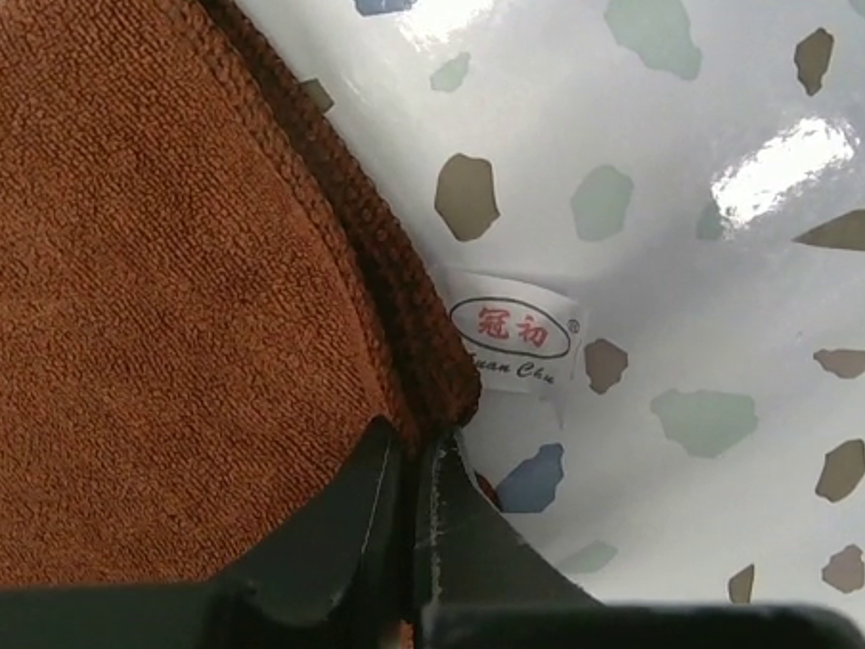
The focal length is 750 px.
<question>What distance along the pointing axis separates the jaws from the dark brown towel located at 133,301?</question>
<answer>About 1.7 centimeters.</answer>
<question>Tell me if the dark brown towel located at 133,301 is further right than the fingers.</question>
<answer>No.</answer>
